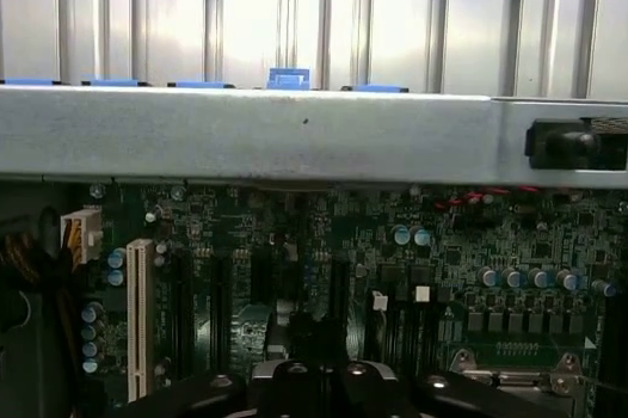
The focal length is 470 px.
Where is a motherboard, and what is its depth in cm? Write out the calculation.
Pixel: (485, 283)
Edges: (87, 288), (605, 305)
Apparent size = sqrt((605 - 87)^2 + (305 - 288)^2) = 518 px
Real size: about 27.0 cm
Distance from the camera = focal length * real size / apparent size = 470 * 27.0 / 518 = 24.5 cm
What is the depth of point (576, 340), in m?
0.244
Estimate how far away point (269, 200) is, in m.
0.241
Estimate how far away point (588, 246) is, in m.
0.240
